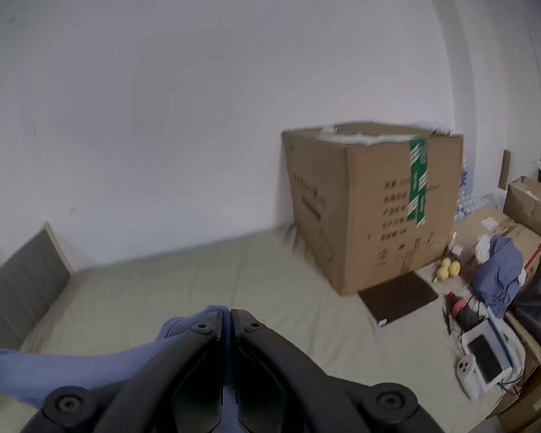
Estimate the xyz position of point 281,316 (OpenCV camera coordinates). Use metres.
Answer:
(0.047, 0.329, 0.692)

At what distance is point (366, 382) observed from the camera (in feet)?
1.449

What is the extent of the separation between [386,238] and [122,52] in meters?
1.364

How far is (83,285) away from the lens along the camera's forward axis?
91.2cm

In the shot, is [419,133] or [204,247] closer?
[419,133]

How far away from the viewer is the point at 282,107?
3.280 ft

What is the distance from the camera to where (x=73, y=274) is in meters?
1.023

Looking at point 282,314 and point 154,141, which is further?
point 154,141

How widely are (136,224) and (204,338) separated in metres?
1.229

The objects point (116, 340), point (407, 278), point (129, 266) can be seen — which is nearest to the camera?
point (116, 340)

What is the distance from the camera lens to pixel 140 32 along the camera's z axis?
680mm

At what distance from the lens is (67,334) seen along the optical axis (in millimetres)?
584

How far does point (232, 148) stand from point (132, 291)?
84.5cm

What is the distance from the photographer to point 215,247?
114.7 centimetres

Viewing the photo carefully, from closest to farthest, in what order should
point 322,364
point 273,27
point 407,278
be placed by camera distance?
point 322,364 → point 407,278 → point 273,27

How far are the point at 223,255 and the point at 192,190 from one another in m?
0.366

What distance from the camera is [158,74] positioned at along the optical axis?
0.802 meters

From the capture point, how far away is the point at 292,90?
97.0cm

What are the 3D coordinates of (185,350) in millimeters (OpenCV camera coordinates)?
(-29, 49, 67)

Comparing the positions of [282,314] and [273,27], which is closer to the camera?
[282,314]

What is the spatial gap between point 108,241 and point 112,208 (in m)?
0.226

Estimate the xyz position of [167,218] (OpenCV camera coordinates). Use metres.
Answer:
(-0.554, 0.011, 1.101)

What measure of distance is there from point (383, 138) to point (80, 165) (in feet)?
4.472
